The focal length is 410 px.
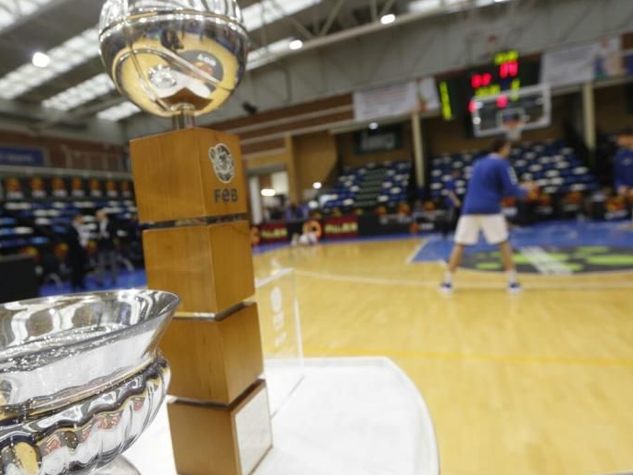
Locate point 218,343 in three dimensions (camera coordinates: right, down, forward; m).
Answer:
(-0.16, 0.17, 0.65)

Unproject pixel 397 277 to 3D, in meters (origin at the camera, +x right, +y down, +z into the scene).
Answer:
(0.90, 0.47, 4.92)

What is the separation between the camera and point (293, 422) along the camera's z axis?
83 cm

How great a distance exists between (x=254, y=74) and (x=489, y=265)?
39.8 feet

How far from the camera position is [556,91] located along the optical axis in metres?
11.8

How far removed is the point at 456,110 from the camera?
36.4ft

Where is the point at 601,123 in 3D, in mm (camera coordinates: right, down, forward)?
(7755, -3125, 12595)

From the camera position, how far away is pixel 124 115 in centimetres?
1643

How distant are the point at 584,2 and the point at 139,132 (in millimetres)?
15595

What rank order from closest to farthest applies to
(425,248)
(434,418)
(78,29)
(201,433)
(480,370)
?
(201,433) < (434,418) < (480,370) < (425,248) < (78,29)

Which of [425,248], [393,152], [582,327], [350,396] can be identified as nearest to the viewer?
[350,396]

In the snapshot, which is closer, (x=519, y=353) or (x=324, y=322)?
(x=519, y=353)

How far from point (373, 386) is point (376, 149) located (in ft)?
44.8

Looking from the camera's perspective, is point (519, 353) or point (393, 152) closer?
point (519, 353)

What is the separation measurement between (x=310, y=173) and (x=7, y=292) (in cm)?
1097

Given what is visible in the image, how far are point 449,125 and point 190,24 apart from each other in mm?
13690

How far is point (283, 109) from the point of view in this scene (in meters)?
13.9

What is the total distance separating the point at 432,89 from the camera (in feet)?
39.7

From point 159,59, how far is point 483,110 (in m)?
11.4

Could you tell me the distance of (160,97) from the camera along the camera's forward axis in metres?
0.69

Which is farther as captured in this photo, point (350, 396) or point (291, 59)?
point (291, 59)

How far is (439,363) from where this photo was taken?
2.30m

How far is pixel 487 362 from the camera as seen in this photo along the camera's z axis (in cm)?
228
